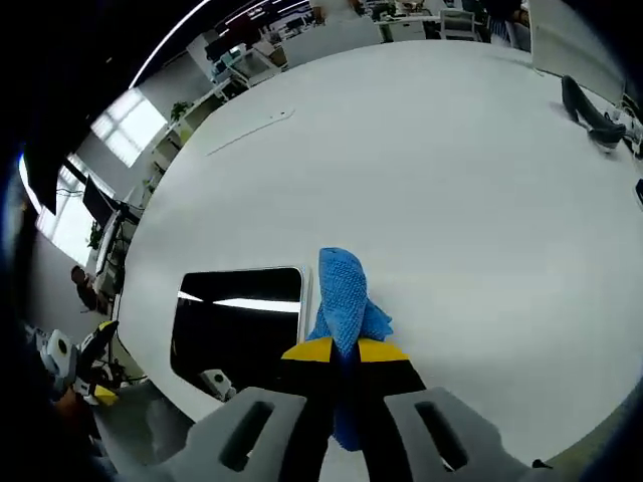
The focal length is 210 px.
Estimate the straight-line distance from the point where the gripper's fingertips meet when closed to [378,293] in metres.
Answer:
0.050

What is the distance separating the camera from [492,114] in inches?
8.20

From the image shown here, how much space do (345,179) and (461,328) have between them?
0.197 m

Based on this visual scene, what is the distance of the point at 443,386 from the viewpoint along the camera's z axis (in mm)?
114

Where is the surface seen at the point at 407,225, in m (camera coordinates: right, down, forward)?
(0.069, -0.017, 0.185)

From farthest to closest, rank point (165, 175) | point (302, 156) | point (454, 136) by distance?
point (165, 175) > point (302, 156) > point (454, 136)

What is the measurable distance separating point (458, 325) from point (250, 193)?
313 mm

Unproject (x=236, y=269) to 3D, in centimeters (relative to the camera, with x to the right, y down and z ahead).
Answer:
(-11.4, 3.0, 23.1)

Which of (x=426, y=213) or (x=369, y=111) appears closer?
(x=426, y=213)

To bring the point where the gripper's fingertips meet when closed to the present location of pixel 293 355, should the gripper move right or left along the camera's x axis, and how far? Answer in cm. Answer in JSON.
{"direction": "left", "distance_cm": 2.8}

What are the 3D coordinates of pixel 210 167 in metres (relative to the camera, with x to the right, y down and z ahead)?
(-0.303, -0.192, 0.436)

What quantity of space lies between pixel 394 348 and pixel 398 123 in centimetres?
29.1

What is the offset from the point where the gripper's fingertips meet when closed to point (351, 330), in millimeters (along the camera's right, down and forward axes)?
(-2, -12, -28)

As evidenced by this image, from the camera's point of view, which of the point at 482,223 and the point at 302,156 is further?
the point at 302,156

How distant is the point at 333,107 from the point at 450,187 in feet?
0.939

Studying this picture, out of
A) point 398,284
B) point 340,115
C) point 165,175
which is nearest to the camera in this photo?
point 398,284

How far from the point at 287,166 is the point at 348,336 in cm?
26.8

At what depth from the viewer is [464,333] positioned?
4.98 inches

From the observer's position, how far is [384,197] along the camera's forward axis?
0.209 meters

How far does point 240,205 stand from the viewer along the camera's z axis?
296 millimetres

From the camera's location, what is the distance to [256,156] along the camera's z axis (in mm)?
354

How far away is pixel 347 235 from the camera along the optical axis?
203 mm

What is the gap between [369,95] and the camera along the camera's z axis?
329 millimetres

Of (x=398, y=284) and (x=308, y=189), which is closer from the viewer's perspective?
(x=398, y=284)

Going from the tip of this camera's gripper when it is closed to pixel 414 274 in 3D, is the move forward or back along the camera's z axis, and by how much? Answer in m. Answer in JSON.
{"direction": "forward", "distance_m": 0.035}

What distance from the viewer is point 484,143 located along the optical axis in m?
0.193

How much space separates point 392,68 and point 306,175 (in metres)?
0.411
